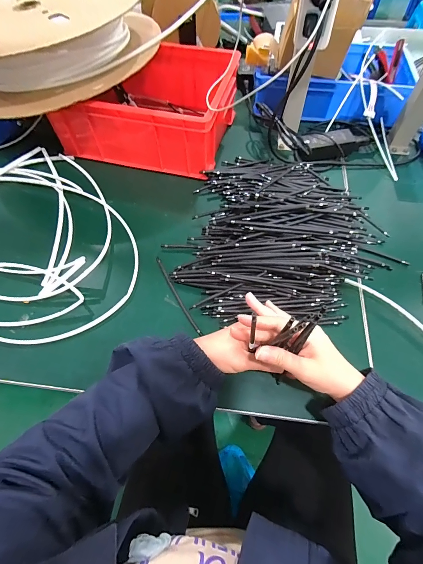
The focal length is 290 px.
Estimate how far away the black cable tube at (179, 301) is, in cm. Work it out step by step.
Opposite edges: (156, 258), (200, 336)
Real span ≈ 14.2 cm
Span in pixels = √((200 - 156)² + (336 - 258)²) = 90 px
Distance from the camera = focal length × real span / span in pixels = 290 × 14.2 / 90 = 45.8 cm
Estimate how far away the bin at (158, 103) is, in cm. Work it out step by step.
Opposite edges: (47, 115), (235, 115)
Real span ≈ 39.8 cm
Span in pixels = 235 - 47 = 188 px
Distance from the camera = focal length × real span / span in pixels = 290 × 39.8 / 188 = 61.4 cm
